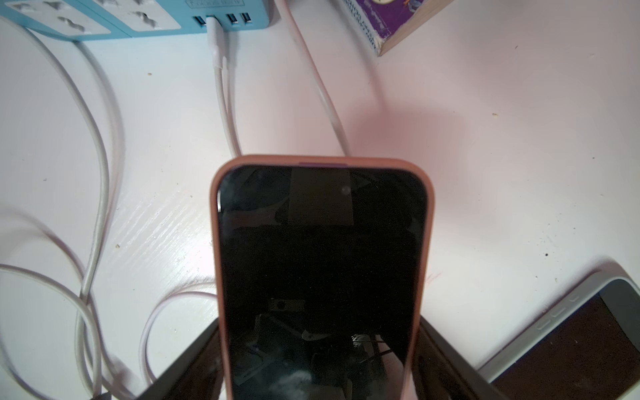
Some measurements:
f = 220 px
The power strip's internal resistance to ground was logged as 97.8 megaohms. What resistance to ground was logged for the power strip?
97.8 megaohms
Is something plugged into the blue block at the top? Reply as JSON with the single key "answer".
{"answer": "yes"}
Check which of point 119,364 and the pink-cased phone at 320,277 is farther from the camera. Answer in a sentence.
I think point 119,364.
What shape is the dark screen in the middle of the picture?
Rectangle with rounded corners
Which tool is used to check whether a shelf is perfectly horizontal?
A spirit level
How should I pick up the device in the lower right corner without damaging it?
Grip it gently by its side edges and avoid pressing on the screen.
